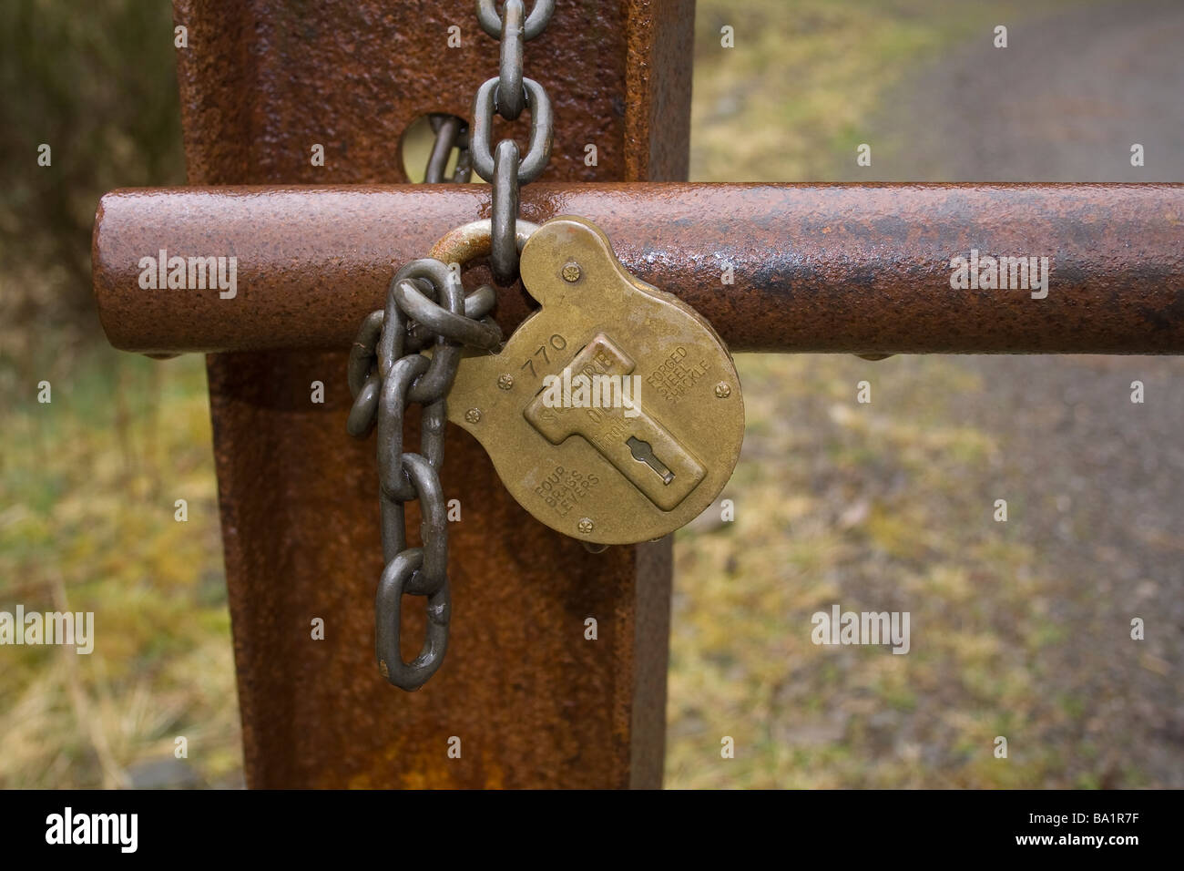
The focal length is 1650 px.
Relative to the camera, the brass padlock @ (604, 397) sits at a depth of 43.1 centimeters.
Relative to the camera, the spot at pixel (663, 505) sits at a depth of 43.9 centimeters.
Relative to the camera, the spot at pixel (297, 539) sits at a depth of 55.5 centimeters.
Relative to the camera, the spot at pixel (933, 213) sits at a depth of 43.4 centimeters.
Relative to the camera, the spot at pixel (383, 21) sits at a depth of 50.0 centimeters.
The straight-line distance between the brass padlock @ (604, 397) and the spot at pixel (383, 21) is 15.0 centimeters.
